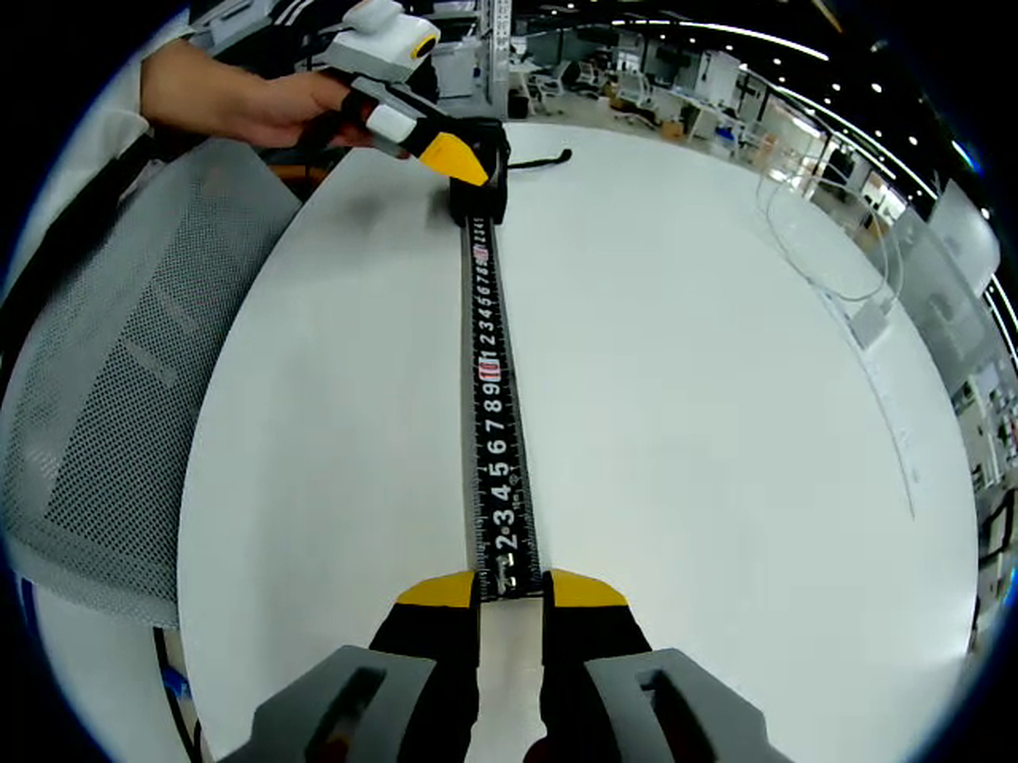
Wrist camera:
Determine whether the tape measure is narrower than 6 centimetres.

Yes.

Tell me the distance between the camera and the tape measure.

11.1 centimetres.

